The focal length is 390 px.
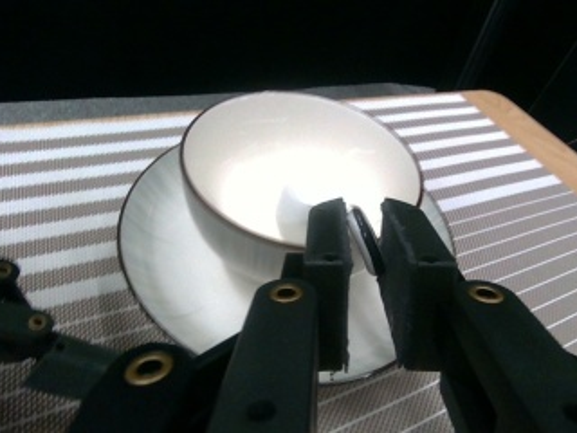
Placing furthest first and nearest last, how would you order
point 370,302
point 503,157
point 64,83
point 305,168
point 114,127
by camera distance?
1. point 64,83
2. point 503,157
3. point 114,127
4. point 305,168
5. point 370,302

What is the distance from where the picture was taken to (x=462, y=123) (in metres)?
0.377

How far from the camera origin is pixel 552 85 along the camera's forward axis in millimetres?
1096

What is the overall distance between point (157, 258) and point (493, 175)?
274mm

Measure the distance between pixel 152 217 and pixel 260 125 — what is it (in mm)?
77

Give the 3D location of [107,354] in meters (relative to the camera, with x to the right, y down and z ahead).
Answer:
(-0.063, 0.048, 0.142)

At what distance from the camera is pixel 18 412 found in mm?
166

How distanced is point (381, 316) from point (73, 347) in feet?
0.448

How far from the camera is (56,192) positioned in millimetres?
249

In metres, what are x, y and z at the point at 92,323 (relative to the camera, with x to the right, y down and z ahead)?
(-0.092, 0.051, 0.194)

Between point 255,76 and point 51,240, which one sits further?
point 255,76

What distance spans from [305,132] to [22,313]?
0.510 ft

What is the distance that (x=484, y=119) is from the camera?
38.9 cm

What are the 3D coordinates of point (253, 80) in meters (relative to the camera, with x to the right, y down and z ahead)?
(-0.100, -0.402, 1.169)

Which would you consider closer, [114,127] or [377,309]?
[377,309]

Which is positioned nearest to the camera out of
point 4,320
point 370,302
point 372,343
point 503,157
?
point 4,320

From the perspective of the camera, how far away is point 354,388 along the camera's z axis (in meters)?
0.185

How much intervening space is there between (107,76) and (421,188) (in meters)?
1.050

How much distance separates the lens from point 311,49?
115.3cm

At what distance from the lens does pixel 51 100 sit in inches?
40.71

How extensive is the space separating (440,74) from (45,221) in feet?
4.552

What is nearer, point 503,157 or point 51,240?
point 51,240

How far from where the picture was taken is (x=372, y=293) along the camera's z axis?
0.697 feet
